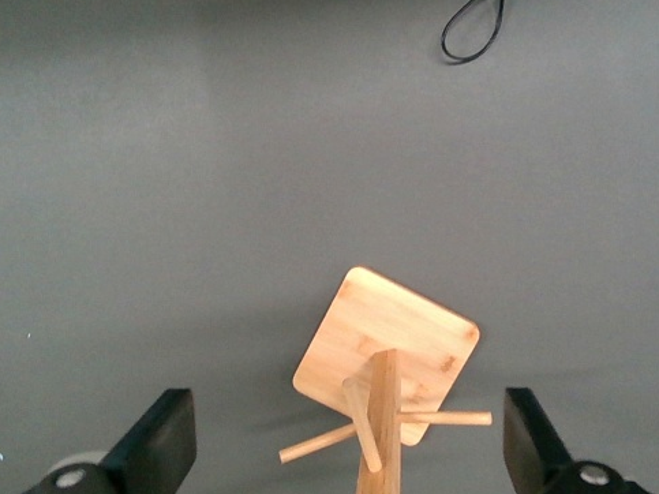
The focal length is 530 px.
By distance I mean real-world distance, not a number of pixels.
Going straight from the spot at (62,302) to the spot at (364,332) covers 13.8 inches.
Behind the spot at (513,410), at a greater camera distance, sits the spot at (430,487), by 19.2 inches.
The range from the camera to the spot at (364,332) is 23.1 inches.
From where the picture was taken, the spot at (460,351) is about 22.7 inches away.
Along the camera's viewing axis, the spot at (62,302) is 25.0 inches out.
